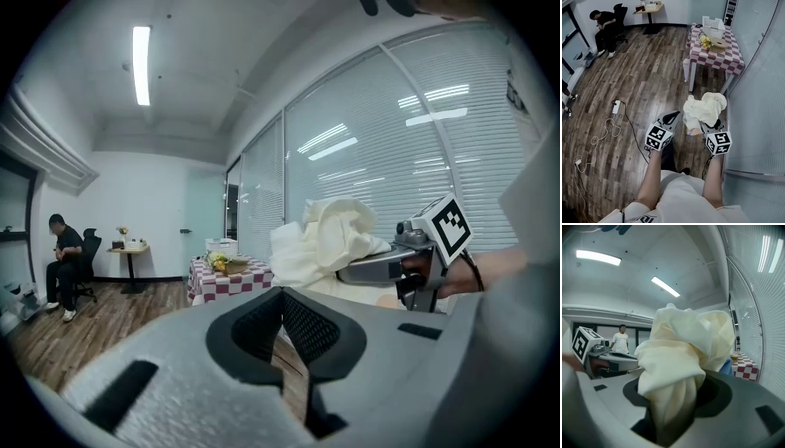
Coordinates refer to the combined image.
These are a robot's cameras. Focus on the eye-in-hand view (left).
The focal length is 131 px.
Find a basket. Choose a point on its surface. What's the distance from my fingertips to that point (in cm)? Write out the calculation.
Where the fingertips would meet: at (289, 283), depth ≈ 11.0 cm
Basket: at (221, 247), depth ≈ 106.1 cm
Ahead = object depth − fingertip depth = 106.1 − 11.0 = 95.1 cm
Right of the fingertips ≈ -51.3 cm
Down from the fingertips ≈ 16.2 cm
Straight-line distance = √(ahead² + right² + down²) = √(95.1² + (-51.3)² + 16.2²) = 109.3 cm
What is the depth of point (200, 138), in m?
2.449
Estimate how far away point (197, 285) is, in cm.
82.8
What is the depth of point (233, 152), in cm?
240.4
